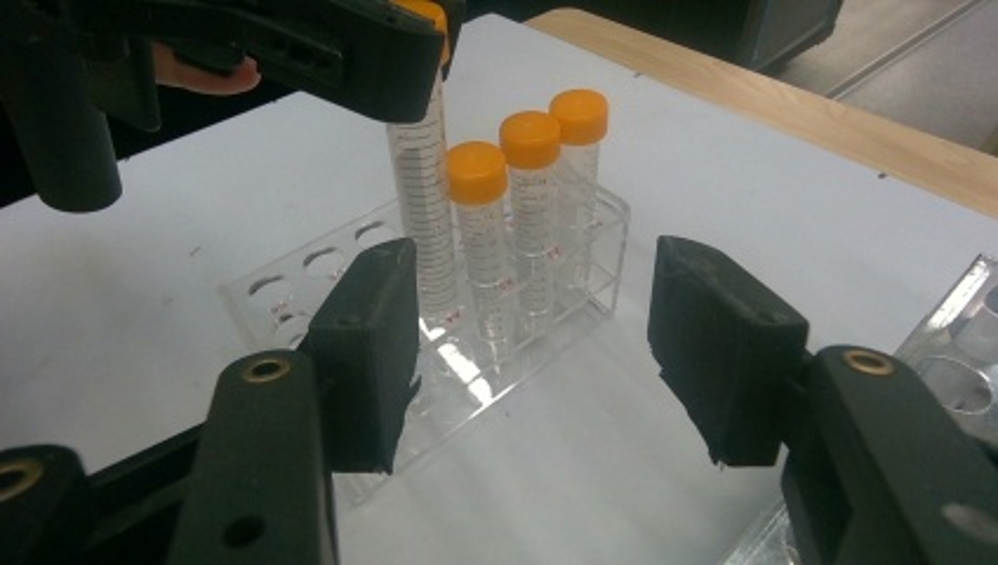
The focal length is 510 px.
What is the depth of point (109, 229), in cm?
34.8
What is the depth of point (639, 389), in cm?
23.9
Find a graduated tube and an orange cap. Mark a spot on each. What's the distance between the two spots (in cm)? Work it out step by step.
Graduated tube: at (476, 161), depth: about 16.1 cm
Orange cap: at (580, 109), depth: about 17.8 cm
Gap in the image plane: about 4.2 cm
Depth gap = 17.8 - 16.1 = 1.7 cm
Straight-line distance = sqrt(gap in the image plane^2 + depth gap^2) = sqrt(4.2^2 + 1.7^2) = 4.5 cm
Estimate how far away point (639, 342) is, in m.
0.26
